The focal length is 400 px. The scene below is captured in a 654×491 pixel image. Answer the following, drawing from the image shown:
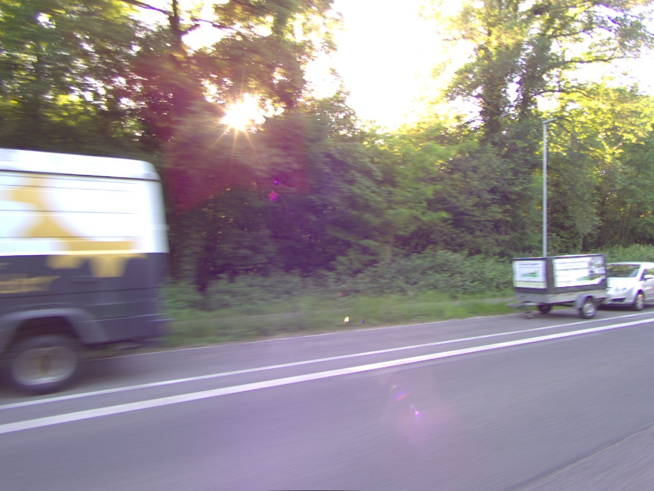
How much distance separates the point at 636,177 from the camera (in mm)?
34706

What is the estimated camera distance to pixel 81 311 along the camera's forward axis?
4.61m

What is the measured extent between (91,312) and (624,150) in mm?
44124

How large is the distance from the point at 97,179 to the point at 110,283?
48.7 inches

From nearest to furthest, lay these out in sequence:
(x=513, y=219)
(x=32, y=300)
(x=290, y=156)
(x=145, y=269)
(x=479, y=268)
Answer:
(x=32, y=300)
(x=145, y=269)
(x=290, y=156)
(x=479, y=268)
(x=513, y=219)

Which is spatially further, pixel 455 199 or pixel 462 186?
pixel 455 199

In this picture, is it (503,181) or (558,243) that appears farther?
(558,243)

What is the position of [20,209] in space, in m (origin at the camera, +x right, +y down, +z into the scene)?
(-3.41, -0.39, 4.38)

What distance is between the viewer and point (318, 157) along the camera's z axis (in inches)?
563

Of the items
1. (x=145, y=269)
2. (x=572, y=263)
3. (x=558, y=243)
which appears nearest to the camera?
(x=145, y=269)

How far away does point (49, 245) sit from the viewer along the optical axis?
450 centimetres

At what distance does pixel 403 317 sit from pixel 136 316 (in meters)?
6.85

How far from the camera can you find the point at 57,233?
14.9 feet

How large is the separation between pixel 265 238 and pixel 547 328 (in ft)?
32.6

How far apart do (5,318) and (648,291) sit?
53.8 ft

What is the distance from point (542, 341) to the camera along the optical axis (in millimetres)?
7197

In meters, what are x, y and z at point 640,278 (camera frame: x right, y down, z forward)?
(9.90, 1.02, 12.98)

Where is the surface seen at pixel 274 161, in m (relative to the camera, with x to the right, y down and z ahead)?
(-1.62, -2.47, 12.24)

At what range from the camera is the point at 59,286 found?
14.7 feet

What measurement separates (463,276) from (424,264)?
1.75 meters

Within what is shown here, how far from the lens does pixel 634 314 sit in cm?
1097

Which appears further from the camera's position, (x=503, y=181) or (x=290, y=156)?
(x=503, y=181)

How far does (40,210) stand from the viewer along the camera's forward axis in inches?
177
